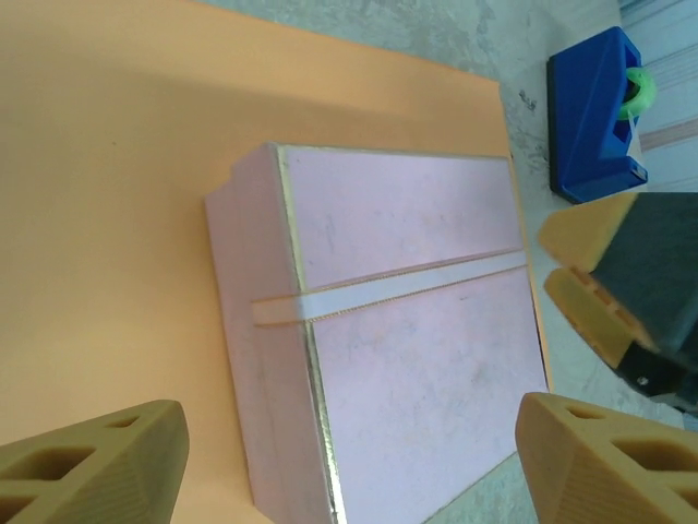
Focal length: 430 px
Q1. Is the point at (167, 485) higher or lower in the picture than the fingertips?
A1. lower

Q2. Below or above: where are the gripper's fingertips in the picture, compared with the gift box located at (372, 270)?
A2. below

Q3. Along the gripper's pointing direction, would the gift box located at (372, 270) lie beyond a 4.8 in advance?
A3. no

